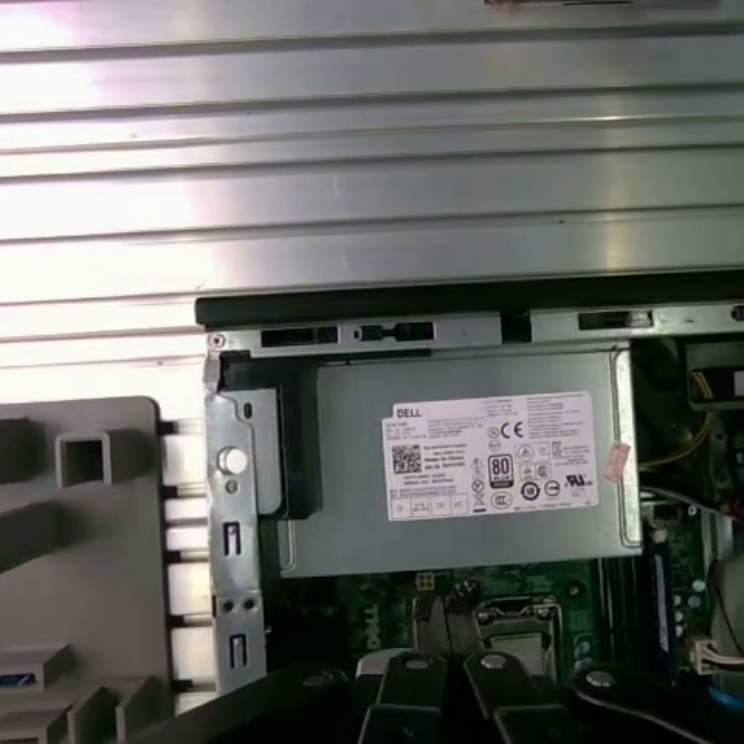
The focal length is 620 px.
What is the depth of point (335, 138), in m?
0.385
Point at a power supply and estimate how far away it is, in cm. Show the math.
Position in the image: (462, 467)
Edges: (320, 466), (617, 449)
Size in pixels = √((617 - 320)² + (466 - 449)²) = 297 px
Physical size ≈ 10.9 cm
Depth = focal length × physical size / size in pixels = 620 × 10.9 / 297 = 22.8 cm
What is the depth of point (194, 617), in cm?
37.7
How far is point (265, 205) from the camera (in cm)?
38.3
